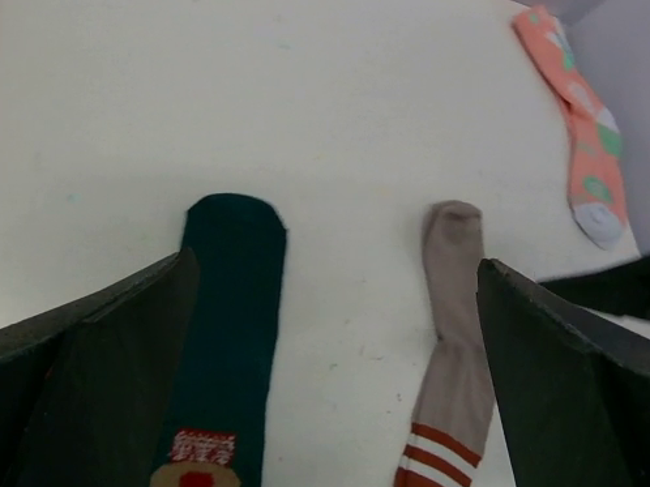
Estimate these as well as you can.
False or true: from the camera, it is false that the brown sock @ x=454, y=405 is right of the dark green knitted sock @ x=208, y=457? false
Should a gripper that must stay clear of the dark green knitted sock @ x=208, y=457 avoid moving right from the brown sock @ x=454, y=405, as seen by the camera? no
